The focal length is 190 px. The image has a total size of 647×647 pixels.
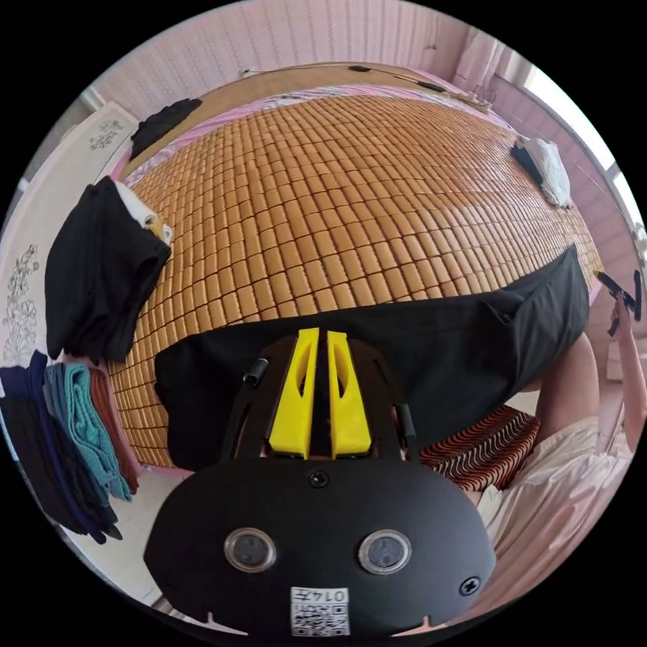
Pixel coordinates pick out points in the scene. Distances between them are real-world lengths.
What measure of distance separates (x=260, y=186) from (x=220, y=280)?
7.57 inches

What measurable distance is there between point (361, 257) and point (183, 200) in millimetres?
408

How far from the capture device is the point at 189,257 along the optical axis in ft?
0.874

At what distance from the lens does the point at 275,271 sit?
0.249m

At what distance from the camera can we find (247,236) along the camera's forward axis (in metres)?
0.264

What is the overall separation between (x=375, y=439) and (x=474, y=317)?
25.7 cm

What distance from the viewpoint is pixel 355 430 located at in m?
0.065

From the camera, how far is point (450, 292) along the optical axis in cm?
24.0

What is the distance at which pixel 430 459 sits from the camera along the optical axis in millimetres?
315

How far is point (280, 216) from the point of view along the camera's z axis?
0.264m

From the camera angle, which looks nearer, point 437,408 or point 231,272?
point 437,408

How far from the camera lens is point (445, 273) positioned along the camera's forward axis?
0.244 metres

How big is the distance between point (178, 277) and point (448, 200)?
0.512 metres

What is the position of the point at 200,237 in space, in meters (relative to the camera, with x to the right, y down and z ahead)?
(-0.223, -0.163, 0.269)

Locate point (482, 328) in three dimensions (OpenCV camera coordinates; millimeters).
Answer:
(226, -2, 218)

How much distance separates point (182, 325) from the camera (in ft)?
0.818

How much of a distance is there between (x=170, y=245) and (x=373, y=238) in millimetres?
375

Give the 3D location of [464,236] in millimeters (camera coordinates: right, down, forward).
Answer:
(240, -162, 251)

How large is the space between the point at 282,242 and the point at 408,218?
0.201 m

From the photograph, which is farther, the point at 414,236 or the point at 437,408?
the point at 414,236

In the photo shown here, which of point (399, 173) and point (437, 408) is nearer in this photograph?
point (437, 408)
